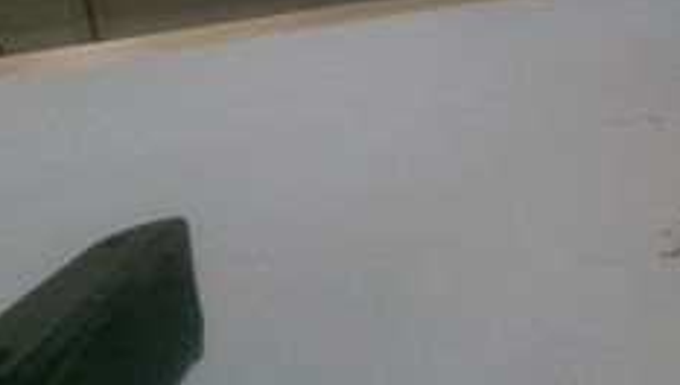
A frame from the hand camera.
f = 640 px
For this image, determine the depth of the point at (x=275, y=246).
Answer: The depth is 24.9 cm.
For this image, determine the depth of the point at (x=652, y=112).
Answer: The depth is 34.9 cm.
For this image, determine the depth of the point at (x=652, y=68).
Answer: The depth is 40.8 cm.
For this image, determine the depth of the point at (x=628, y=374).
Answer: The depth is 18.7 cm.
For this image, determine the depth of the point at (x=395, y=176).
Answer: The depth is 29.2 cm.
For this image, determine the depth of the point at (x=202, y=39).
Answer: The depth is 49.9 cm.
